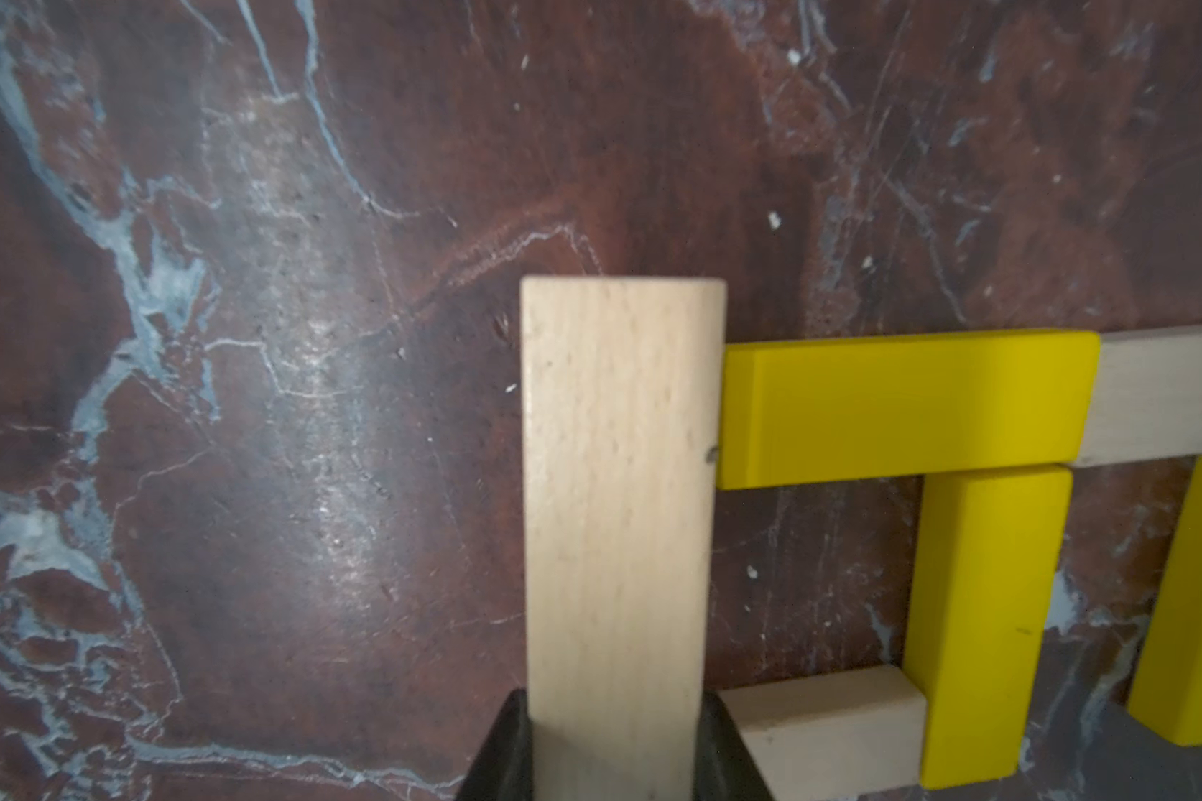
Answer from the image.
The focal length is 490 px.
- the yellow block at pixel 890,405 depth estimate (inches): 4.4
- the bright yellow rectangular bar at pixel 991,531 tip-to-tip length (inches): 3.6
